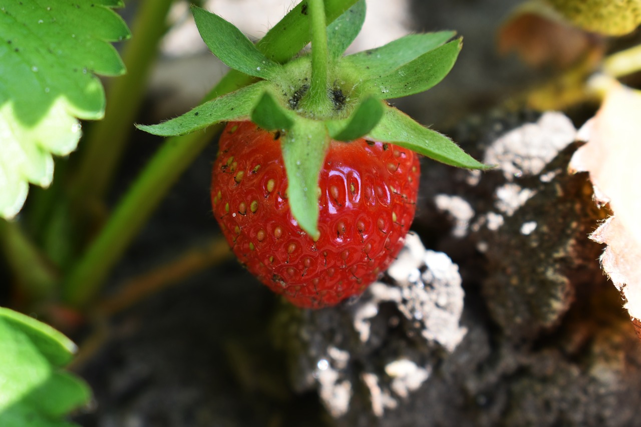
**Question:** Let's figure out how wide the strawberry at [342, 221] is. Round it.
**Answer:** 3 cm

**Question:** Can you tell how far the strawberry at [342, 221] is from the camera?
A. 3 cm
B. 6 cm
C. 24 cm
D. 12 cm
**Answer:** D. 12 cm

